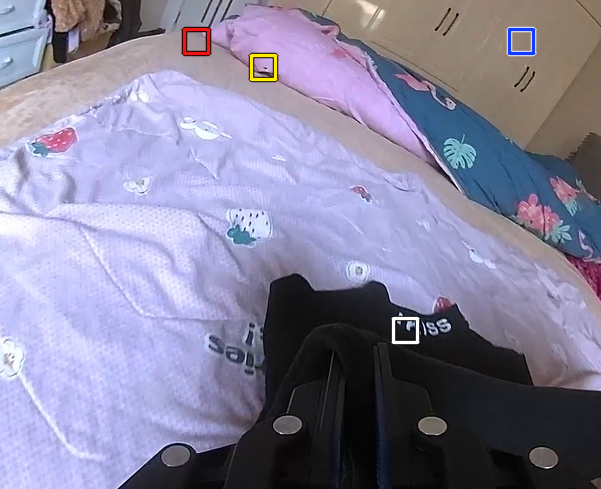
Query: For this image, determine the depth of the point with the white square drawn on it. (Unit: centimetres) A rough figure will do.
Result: 40
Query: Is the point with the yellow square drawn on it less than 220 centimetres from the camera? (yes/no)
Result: yes
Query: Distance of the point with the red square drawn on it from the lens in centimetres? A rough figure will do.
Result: 110
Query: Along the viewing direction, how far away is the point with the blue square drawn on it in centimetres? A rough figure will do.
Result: 207
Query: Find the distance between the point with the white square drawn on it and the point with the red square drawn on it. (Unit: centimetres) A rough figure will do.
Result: 120
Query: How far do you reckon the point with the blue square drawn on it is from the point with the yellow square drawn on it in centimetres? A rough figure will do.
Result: 227
